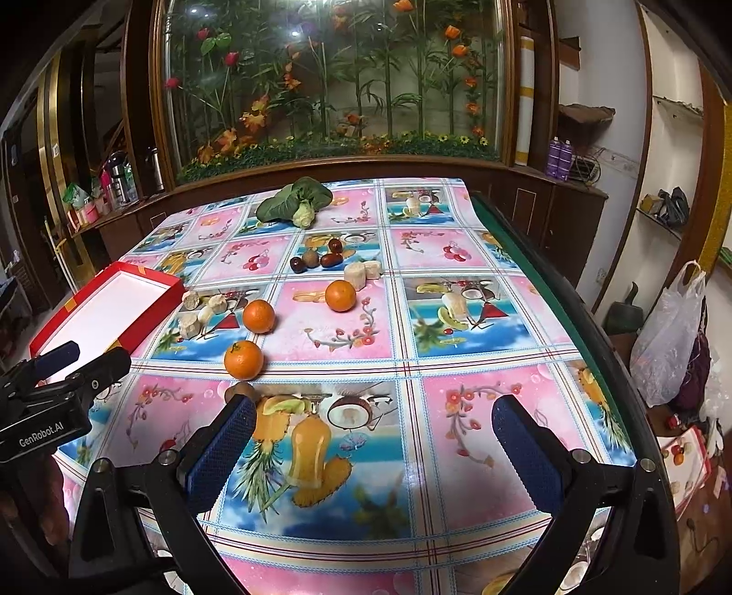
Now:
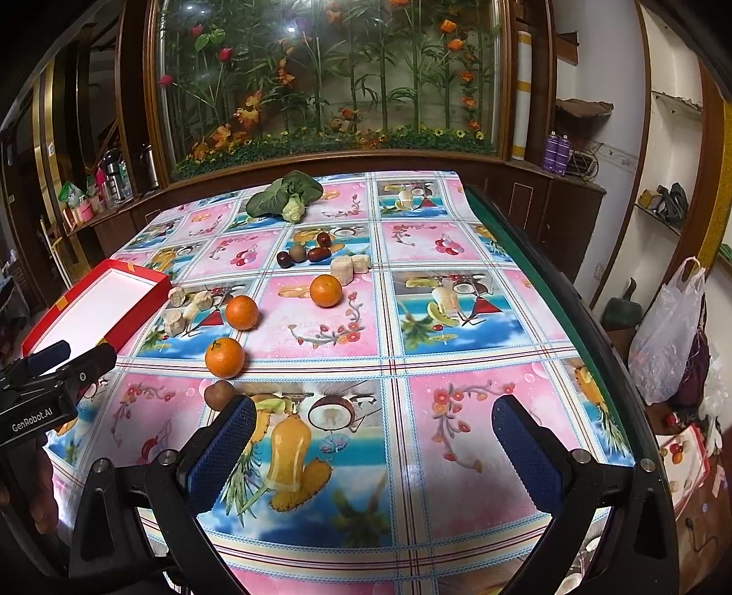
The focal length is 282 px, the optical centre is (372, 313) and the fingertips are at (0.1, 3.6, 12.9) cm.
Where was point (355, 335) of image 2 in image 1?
[370, 338]
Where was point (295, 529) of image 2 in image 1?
[318, 524]
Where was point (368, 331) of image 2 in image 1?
[382, 334]
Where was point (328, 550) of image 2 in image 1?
[350, 543]
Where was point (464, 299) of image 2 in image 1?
[472, 304]
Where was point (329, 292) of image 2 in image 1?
[344, 298]
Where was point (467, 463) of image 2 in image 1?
[479, 459]
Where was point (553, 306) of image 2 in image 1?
[557, 310]
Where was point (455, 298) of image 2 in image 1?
[464, 303]
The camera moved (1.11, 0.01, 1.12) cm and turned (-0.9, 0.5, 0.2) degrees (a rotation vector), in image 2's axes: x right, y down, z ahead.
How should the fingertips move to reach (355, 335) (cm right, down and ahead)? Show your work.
Same point in image 1: (370, 338)
Lens distortion: small
Without the rotation = (370, 338) rotated by (0.9, -0.5, -0.2) degrees = (368, 334)
Shift in x = 368 - 355 = 13 px
Pixels from centre = 368 - 372 = -4 px
Depth = (focal length · move right - pixels from centre · move ahead) / shift = (282 · 1.11 - (-4) · 1.12) / 13 = (313.02 - (-4.48)) / 13 = 317.5 / 13 = 24.4 cm
Right of the camera = (x - centre x) · depth / focal length = (355 - 372) · 24.4 / 282 = -1.5 cm
Down from the camera = (y - centre y) · depth / focal length = (335 - 313) · 24.4 / 282 = 1.9 cm
Offset = (right, down, depth) - fingertips = (-1.5, 1.9, 24.4) - (0.1, 3.6, 12.9) = (-1.6, -1.7, 11.5) cm
If I closed now, would that point be between the fingertips? no
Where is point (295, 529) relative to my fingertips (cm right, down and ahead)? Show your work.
Same point in image 1: (318, 524)
Lens distortion: too large to triangulate
Depth ≈ 12.4 cm
Right of the camera ≈ -4.5 cm
Down from the camera ≈ 12.6 cm
Offset = (right, down, depth) - fingertips = (-4.5, 12.6, 12.4) - (0.1, 3.6, 12.9) = (-4.6, 9.0, -0.5) cm
If I closed now, would that point be between the fingertips? no
